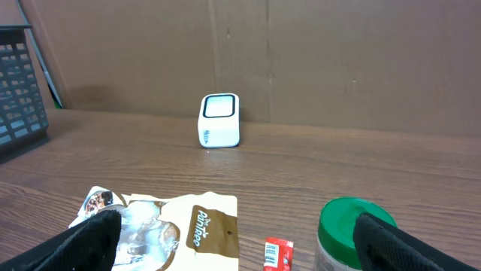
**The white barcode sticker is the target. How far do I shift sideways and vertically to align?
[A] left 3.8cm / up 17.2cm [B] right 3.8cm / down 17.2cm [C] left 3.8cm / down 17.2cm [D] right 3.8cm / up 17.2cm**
B

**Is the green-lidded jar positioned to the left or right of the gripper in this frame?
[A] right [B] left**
A

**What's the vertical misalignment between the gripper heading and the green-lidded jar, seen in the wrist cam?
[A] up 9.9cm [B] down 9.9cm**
B

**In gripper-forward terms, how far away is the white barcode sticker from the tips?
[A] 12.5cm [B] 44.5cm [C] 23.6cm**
A

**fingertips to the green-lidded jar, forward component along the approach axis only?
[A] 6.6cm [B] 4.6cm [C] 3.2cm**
A

